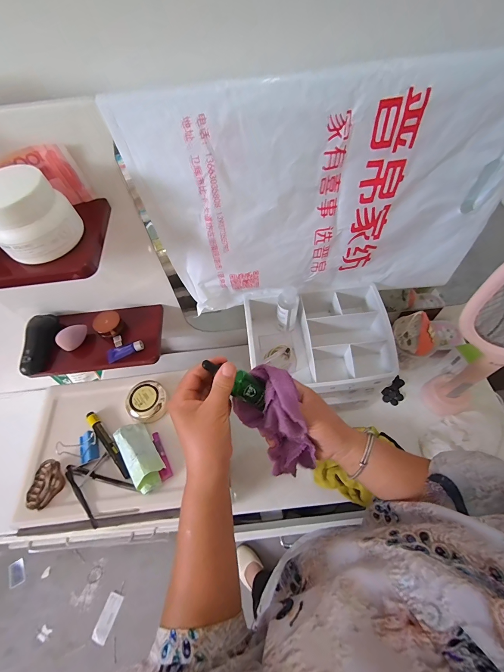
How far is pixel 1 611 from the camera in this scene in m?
1.14

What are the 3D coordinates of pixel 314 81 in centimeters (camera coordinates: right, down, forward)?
(6.7, -27.4, 31.2)

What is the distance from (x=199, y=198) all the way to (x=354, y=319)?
1.198 ft

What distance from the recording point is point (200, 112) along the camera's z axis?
0.32 m

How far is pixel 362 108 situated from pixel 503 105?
0.556ft

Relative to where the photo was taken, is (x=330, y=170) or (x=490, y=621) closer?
(x=490, y=621)

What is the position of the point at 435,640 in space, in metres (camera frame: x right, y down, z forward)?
(0.126, 0.210, 0.199)

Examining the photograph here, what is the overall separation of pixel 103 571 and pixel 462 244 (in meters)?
1.62

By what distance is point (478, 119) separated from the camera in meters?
0.35

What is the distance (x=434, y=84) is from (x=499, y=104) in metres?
0.09

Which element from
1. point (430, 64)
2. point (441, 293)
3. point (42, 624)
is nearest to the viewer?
point (430, 64)

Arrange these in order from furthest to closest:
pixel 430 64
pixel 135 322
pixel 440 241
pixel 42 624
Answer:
pixel 42 624
pixel 135 322
pixel 440 241
pixel 430 64

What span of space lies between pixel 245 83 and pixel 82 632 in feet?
5.52

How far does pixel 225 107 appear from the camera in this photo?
319 mm

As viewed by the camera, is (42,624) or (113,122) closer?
(113,122)

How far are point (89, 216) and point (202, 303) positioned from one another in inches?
9.13

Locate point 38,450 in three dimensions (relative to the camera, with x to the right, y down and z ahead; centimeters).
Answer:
(-36.6, 19.7, 49.8)

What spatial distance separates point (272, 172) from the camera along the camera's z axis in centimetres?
37.2

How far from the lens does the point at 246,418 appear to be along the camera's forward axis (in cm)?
35.1

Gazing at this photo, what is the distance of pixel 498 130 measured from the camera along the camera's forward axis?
360mm

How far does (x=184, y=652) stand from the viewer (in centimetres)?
24.8

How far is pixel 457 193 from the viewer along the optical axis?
0.43 m

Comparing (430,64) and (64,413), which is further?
(64,413)
